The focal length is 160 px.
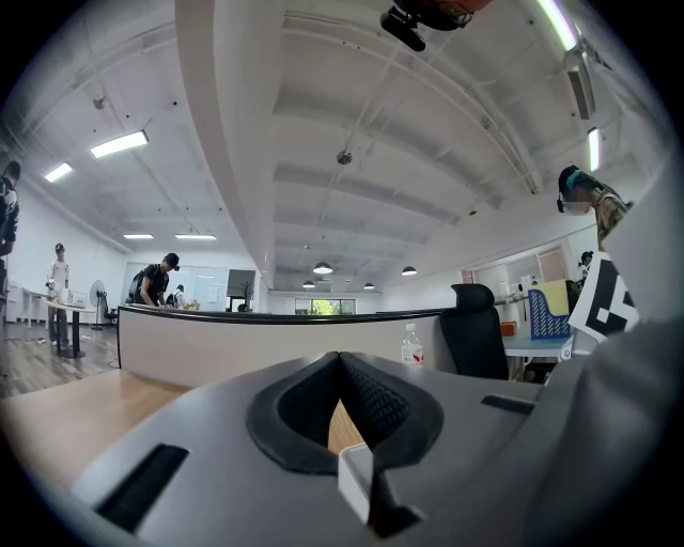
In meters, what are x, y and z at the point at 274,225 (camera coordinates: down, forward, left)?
(-1.348, 4.196, 1.762)

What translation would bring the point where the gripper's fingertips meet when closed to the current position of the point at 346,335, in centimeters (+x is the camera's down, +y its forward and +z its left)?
(18.3, 48.2, -2.7)

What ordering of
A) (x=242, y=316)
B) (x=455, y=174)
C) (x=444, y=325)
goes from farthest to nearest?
1. (x=455, y=174)
2. (x=444, y=325)
3. (x=242, y=316)

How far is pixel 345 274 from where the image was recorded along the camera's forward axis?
21.424 ft

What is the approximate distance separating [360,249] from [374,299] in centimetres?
199.3

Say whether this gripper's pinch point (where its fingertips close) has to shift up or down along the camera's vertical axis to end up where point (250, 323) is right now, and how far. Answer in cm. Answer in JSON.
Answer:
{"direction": "down", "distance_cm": 11.5}

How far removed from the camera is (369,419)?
0.229ft

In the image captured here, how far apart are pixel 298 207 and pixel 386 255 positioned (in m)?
3.818

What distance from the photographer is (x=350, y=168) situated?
278.8 centimetres

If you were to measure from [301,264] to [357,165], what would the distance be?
13.833 feet

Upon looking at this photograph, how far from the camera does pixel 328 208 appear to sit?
12.516 ft

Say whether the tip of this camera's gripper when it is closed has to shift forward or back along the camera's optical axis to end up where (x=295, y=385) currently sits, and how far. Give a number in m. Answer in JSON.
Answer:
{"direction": "back", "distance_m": 0.046}

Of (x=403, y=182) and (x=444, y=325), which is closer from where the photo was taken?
(x=444, y=325)

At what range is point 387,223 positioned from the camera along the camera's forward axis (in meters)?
4.487

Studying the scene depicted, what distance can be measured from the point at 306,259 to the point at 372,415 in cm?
602.0

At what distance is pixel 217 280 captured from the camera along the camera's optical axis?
4072 mm

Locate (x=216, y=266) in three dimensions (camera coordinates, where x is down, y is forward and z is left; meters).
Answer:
(-0.237, 4.162, 3.629)

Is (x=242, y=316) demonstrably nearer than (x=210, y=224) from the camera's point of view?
Yes

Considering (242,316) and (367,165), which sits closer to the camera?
(242,316)

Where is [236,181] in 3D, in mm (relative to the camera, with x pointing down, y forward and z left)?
(-886, 1253, 955)

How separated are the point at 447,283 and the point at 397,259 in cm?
219.9

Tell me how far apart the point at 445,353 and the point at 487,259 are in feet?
16.045

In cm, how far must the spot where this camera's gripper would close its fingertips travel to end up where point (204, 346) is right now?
59.3

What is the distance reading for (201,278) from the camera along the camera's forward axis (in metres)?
3.915

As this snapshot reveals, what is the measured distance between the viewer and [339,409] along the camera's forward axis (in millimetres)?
378

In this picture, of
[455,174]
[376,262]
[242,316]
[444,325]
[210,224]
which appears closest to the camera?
[242,316]

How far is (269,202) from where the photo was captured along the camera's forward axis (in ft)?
10.223
